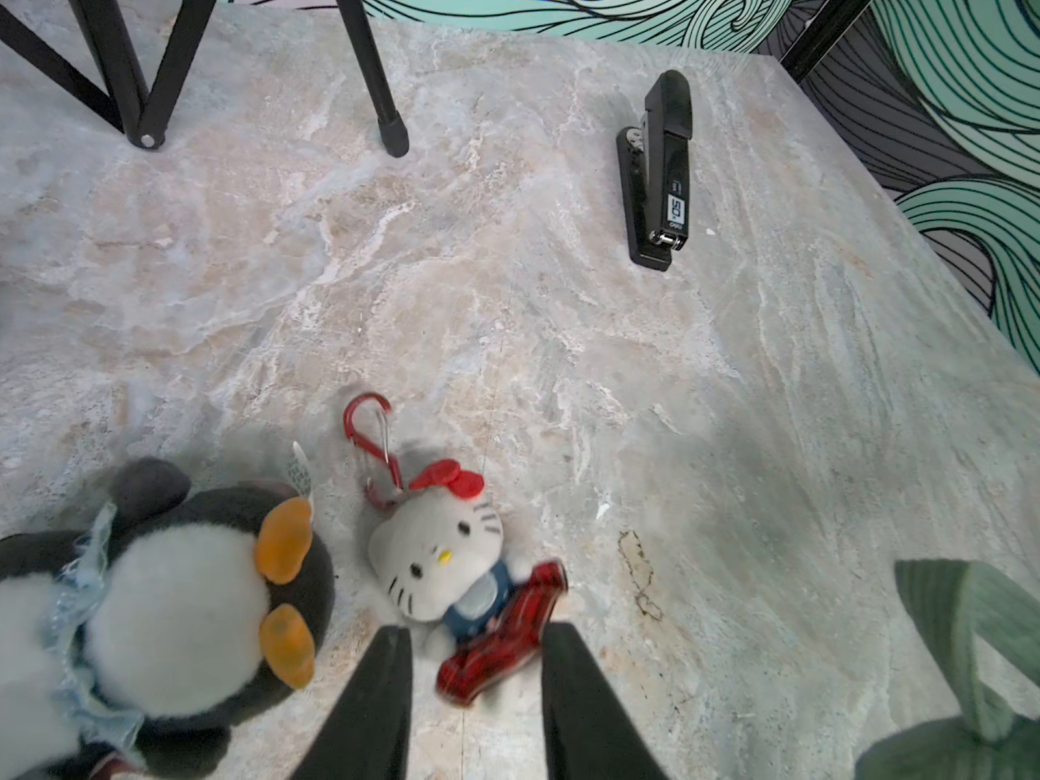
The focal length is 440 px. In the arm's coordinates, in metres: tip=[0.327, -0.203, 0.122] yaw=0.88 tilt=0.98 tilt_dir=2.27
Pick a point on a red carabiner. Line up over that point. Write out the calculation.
Red carabiner: pixel (356, 437)
Going straight down, the gripper lands at: (410, 645)
Offset right in the picture ≈ -0.034 m
Offset up in the picture ≈ 0.088 m
Picture right, in the arm's axes = (cos(yaw), sin(yaw)) = (cos(0.88), sin(0.88)) = (0.637, 0.771)
Picture up, in the arm's axes = (-sin(yaw), cos(yaw)) = (-0.771, 0.637)
Move = offset right × picture right + offset up × picture up = -0.034 × (0.637, 0.771) + 0.088 × (-0.771, 0.637) = (-0.090, 0.030) m
Goal = tip + move = (0.327, -0.203) + (-0.090, 0.030) = (0.237, -0.173) m
Distance to move = √((-0.090)² + 0.030²) = 0.095 m
Lined up before the move (within 0.02 m)? 0.095 ≥ 0.02, so no
